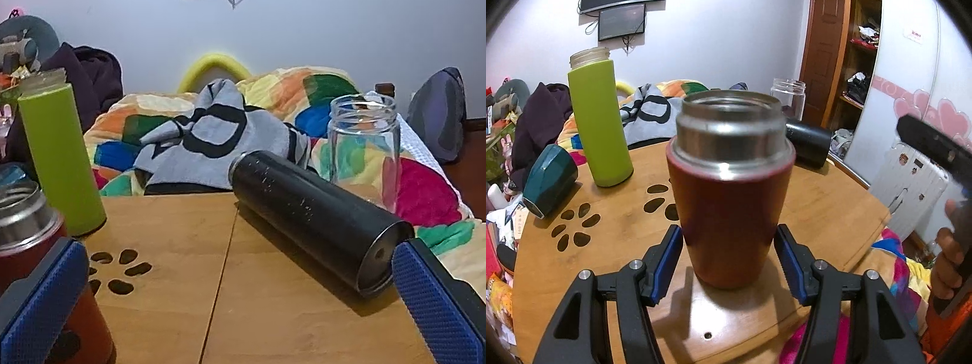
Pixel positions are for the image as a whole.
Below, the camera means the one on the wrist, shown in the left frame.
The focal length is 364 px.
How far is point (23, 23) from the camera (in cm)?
174.2
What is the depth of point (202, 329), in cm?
23.5
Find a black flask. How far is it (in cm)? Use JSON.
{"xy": [318, 227], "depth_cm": 26.5}
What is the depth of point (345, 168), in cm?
31.4
